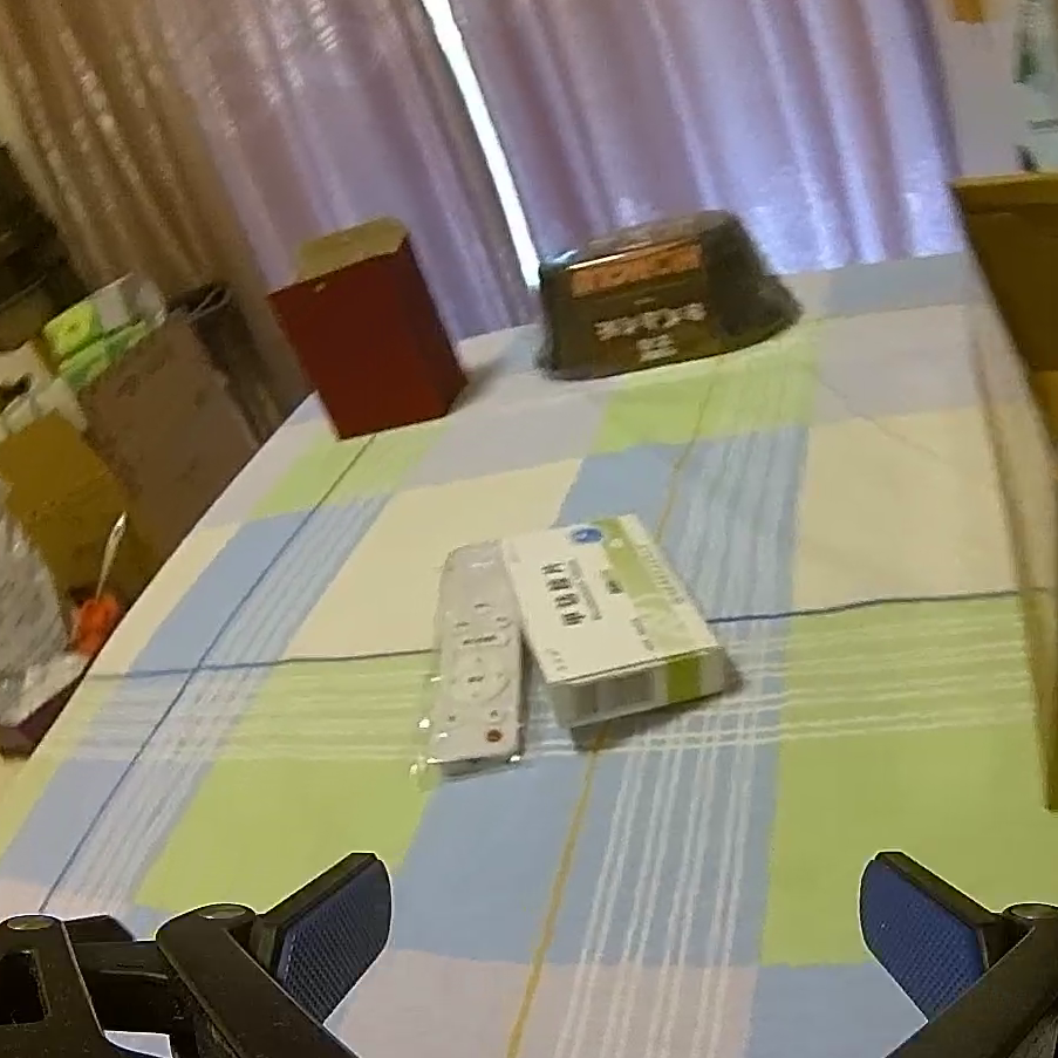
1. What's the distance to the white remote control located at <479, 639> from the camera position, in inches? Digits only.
16.1
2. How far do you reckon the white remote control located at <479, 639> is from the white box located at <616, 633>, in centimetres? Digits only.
8.3
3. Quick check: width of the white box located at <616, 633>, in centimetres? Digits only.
7.2
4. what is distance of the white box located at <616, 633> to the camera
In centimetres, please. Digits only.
35.7
